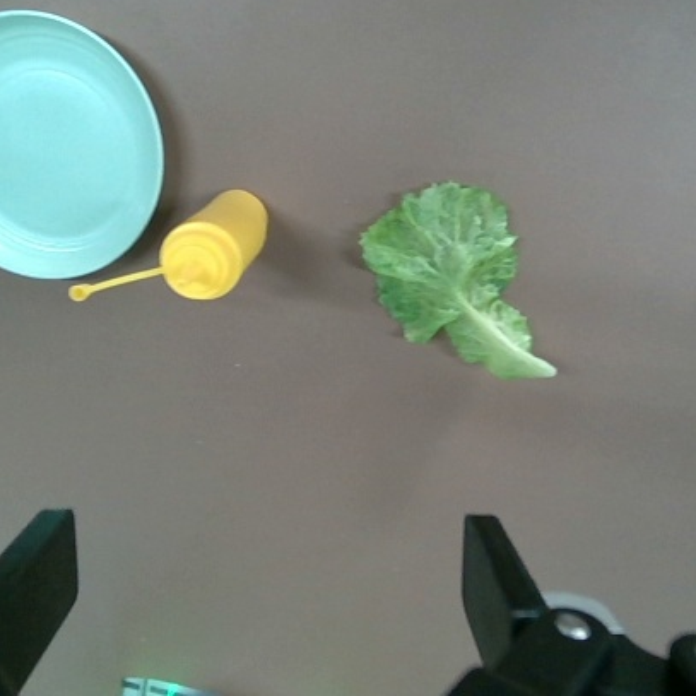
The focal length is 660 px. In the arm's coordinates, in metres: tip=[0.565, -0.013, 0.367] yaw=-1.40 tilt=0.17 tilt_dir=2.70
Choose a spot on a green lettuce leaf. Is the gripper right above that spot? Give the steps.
Green lettuce leaf: pixel (438, 252)
Where the gripper would land: (346, 246)
Error right in the image ≈ 0.070 m
Error up in the image ≈ 0.000 m
Image right, in the arm's axes = (cos(yaw), sin(yaw)) = (cos(-1.40), sin(-1.40)) = (0.170, -0.985)
Image up, in the arm's axes = (-sin(yaw), cos(yaw)) = (0.985, 0.170)
Move = error right × image right + error up × image up = 0.070 × (0.170, -0.985) + 0.000 × (0.985, 0.170) = (0.012, -0.069) m
Target = tip + move = (0.565, -0.013) + (0.012, -0.069) = (0.577, -0.082) m
Length of the move = √(0.012² + (-0.069)²) = 0.070 m
Lined up (within 0.02 m)? 0.070 ≥ 0.02, so no
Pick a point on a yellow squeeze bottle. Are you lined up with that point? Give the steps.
Yellow squeeze bottle: pixel (206, 255)
Where the gripper would land: (346, 246)
Error right in the image ≈ -0.073 m
Error up in the image ≈ 0.023 m
Image right, in the arm's axes = (cos(yaw), sin(yaw)) = (cos(-1.40), sin(-1.40)) = (0.170, -0.985)
Image up, in the arm's axes = (-sin(yaw), cos(yaw)) = (0.985, 0.170)
Move = error right × image right + error up × image up = -0.073 × (0.170, -0.985) + 0.023 × (0.985, 0.170) = (0.010, 0.076) m
Target = tip + move = (0.565, -0.013) + (0.010, 0.076) = (0.575, 0.063) m
Length of the move = √(0.010² + 0.076²) = 0.077 m
Lined up (within 0.02 m)? 0.077 ≥ 0.02, so no
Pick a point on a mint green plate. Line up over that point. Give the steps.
Mint green plate: pixel (35, 135)
Where the gripper would land: (346, 246)
Error right in the image ≈ -0.242 m
Error up in the image ≈ 0.087 m
Image right, in the arm's axes = (cos(yaw), sin(yaw)) = (cos(-1.40), sin(-1.40)) = (0.170, -0.985)
Image up, in the arm's axes = (-sin(yaw), cos(yaw)) = (0.985, 0.170)
Move = error right × image right + error up × image up = -0.242 × (0.170, -0.985) + 0.087 × (0.985, 0.170) = (0.045, 0.253) m
Target = tip + move = (0.565, -0.013) + (0.045, 0.253) = (0.610, 0.240) m
Length of the move = √(0.045² + 0.253²) = 0.257 m
Lined up before moving (within 0.02 m)? 0.257 ≥ 0.02, so no
